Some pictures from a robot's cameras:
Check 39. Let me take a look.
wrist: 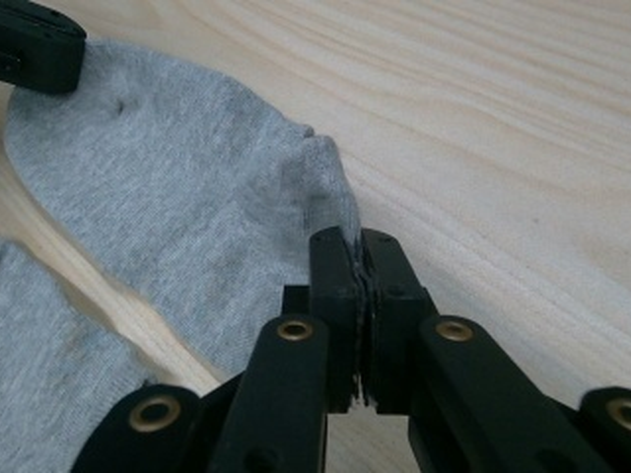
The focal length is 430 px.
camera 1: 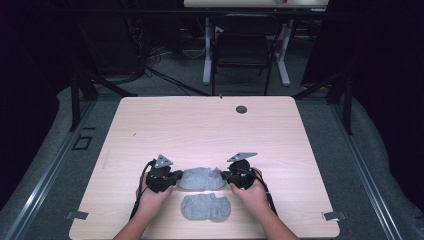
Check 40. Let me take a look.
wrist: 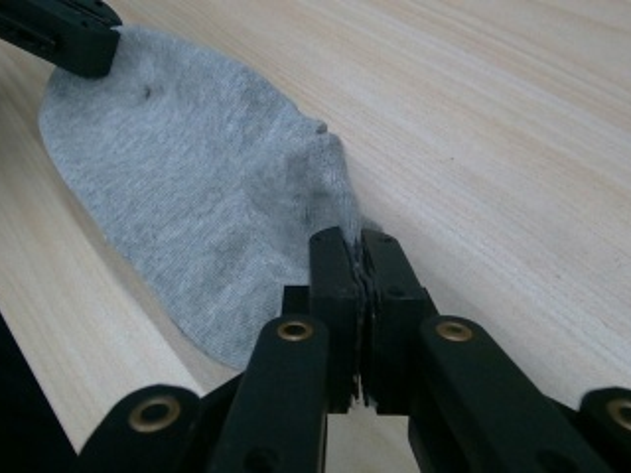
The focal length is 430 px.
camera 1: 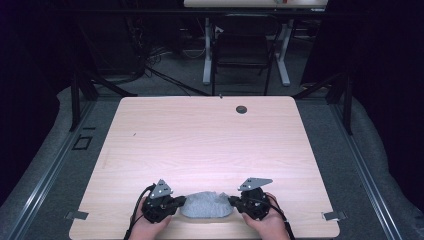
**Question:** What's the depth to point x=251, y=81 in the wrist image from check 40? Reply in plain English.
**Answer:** That's 16.3 cm.

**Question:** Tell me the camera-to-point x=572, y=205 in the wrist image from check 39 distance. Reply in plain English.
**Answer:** Around 13.0 cm.

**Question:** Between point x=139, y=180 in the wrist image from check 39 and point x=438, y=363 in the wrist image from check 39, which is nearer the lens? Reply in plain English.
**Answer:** That would be point x=438, y=363 in the wrist image from check 39.

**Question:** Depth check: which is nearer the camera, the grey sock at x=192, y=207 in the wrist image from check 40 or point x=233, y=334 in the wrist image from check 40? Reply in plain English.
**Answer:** Point x=233, y=334 in the wrist image from check 40 is closer to the camera.

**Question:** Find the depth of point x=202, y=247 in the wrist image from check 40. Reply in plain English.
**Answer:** Depth: 14.3 cm.

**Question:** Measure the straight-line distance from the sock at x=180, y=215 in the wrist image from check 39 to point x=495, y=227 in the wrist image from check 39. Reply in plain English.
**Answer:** It's about 10.1 cm.

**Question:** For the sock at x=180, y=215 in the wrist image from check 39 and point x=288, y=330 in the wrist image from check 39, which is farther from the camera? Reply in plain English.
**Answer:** The sock at x=180, y=215 in the wrist image from check 39 sits farther back.

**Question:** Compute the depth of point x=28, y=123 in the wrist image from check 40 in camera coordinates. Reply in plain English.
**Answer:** It's 21.0 cm away.

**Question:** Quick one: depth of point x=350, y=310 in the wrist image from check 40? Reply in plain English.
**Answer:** Approximately 7.6 cm.

